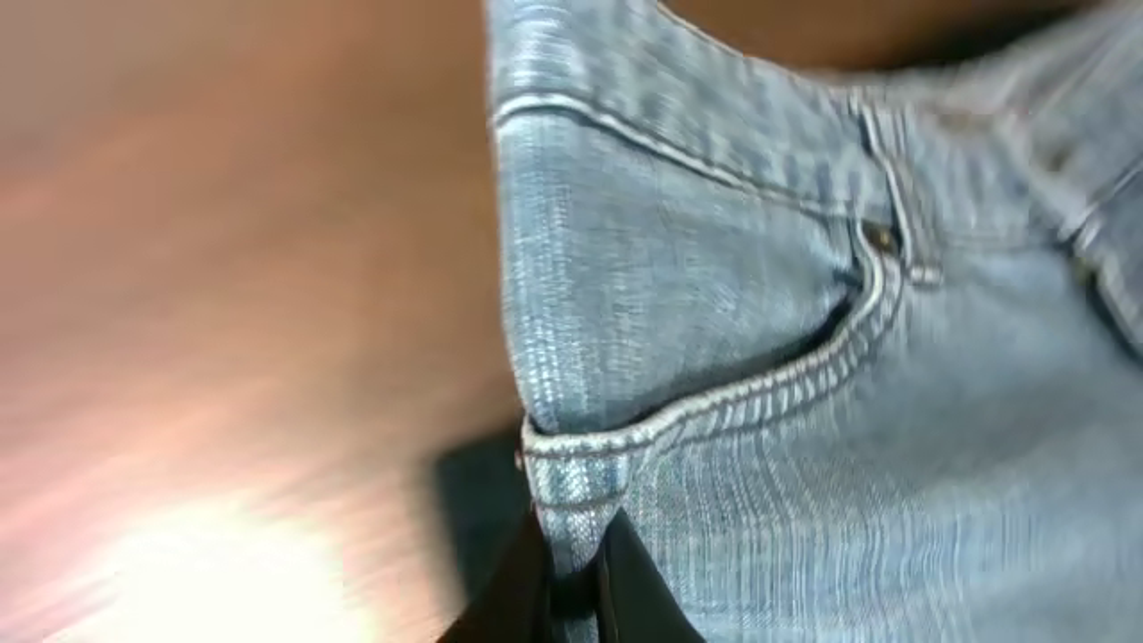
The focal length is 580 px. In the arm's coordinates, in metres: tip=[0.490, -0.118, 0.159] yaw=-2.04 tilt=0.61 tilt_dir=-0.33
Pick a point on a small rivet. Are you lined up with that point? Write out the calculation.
Small rivet: pixel (879, 238)
Spot straight below the gripper: (602, 465)
Error right in the picture ≈ 0.135 m
Error up in the picture ≈ 0.109 m
Picture right, in the arm's axes = (cos(yaw), sin(yaw)) = (cos(-2.04), sin(-2.04)) = (-0.452, -0.892)
Picture up, in the arm's axes = (-sin(yaw), cos(yaw)) = (0.892, -0.452)
Move = error right × picture right + error up × picture up = 0.135 × (-0.452, -0.892) + 0.109 × (0.892, -0.452) = (0.036, -0.170) m
New position = tip + move = (0.490, -0.118) + (0.036, -0.170) = (0.526, -0.288) m
Distance to move = √(0.036² + (-0.170)²) = 0.174 m
Lined up (within 0.02 m)? 0.174 ≥ 0.02, so no
